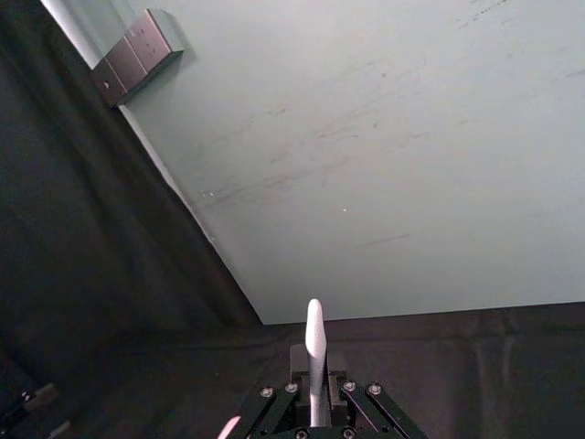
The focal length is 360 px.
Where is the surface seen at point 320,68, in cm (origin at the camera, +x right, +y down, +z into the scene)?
(5.0, -27.0, 63.6)

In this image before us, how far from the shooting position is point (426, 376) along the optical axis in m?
0.346

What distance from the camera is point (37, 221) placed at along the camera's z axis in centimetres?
79.6

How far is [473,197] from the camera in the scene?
0.630 meters

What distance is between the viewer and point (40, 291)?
79.6 cm

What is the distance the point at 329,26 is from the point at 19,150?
0.703 metres

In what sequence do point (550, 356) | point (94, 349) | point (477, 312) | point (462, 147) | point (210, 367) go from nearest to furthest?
1. point (550, 356)
2. point (477, 312)
3. point (210, 367)
4. point (462, 147)
5. point (94, 349)

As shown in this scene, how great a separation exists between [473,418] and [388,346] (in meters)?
0.120

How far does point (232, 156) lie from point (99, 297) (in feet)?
1.562

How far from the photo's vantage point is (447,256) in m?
0.708

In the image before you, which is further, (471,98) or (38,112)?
(38,112)

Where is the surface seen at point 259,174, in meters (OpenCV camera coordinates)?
(-0.074, -0.103, 0.811)

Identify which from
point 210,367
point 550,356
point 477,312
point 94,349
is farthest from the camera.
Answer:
point 94,349

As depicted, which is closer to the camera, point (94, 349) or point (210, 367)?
point (210, 367)

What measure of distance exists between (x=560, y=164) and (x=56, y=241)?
3.283 ft

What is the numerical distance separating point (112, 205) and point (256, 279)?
1.355ft

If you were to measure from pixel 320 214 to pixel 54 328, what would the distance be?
2.154 feet

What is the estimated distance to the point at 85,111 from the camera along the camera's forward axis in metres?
0.845

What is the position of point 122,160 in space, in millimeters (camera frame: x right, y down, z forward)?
(-416, -147, 882)

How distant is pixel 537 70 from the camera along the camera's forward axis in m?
0.506

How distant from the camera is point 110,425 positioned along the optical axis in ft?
1.734

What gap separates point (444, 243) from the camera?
697mm

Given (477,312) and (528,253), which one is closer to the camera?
(477,312)
